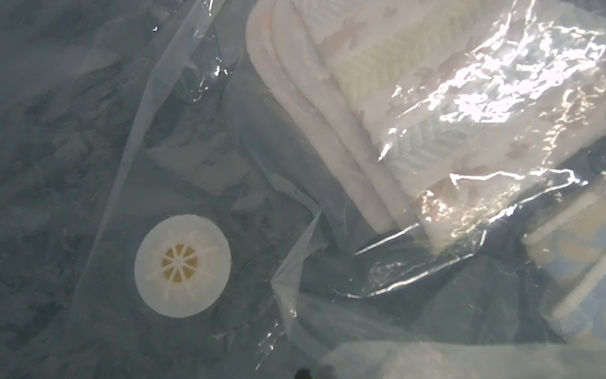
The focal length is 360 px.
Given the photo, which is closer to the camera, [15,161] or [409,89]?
[409,89]

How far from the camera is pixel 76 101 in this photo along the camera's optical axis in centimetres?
23.2

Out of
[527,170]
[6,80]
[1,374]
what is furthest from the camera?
[6,80]

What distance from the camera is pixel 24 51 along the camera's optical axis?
0.239 m

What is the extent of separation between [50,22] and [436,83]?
247mm

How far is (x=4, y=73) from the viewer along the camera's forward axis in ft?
0.770

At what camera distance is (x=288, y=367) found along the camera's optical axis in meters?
0.195

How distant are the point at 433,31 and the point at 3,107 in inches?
9.94

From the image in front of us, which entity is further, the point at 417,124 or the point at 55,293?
the point at 55,293

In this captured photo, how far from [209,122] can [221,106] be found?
0.012 meters

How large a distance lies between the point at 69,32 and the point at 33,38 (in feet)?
0.074

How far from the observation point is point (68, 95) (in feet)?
0.763

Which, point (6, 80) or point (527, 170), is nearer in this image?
point (527, 170)

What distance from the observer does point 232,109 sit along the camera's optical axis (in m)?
0.216

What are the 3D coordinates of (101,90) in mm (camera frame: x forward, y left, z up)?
(233, 126, 58)

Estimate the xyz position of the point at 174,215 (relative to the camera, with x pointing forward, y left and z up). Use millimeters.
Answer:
(213, 74, -14)

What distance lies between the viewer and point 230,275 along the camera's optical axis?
0.205 metres

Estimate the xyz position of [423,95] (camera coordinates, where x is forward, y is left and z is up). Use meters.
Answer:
(0.160, -0.054, 0.039)

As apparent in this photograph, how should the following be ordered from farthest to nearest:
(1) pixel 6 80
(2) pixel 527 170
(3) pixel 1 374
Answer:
(1) pixel 6 80
(3) pixel 1 374
(2) pixel 527 170

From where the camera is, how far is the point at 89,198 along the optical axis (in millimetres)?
216

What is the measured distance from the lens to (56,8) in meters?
0.246

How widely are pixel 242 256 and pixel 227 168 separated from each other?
4.9 centimetres
